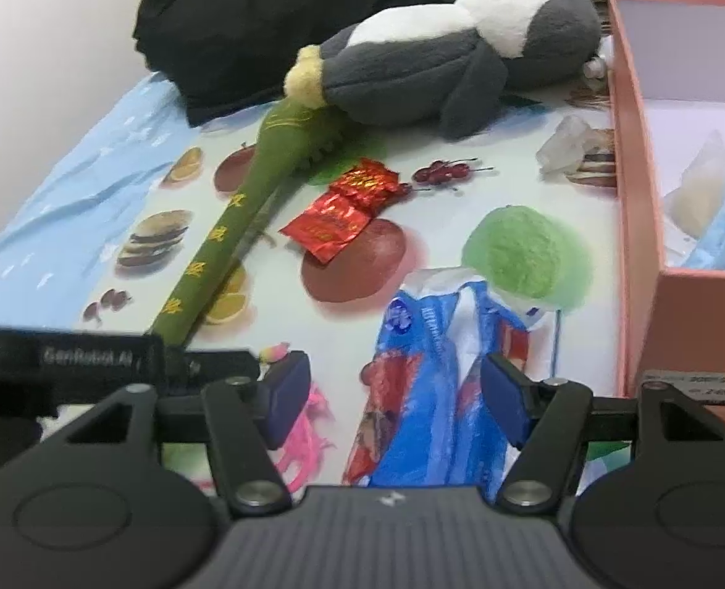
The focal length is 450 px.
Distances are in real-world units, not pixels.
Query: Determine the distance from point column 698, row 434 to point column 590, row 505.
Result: Roughly 0.035 m.
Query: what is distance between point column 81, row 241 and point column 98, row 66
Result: They're about 1.162 m apart.
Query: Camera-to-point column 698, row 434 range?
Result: Estimated at 0.066 m.
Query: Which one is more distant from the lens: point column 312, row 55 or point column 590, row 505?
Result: That would be point column 312, row 55.
